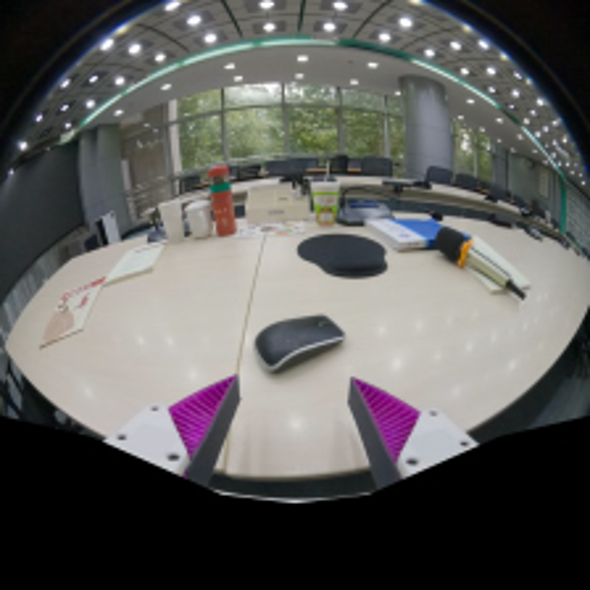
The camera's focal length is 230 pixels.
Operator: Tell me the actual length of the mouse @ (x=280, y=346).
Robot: 98 millimetres
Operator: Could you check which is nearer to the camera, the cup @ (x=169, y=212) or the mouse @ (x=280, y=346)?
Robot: the mouse
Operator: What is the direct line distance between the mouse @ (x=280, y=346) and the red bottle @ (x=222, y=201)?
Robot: 539 millimetres
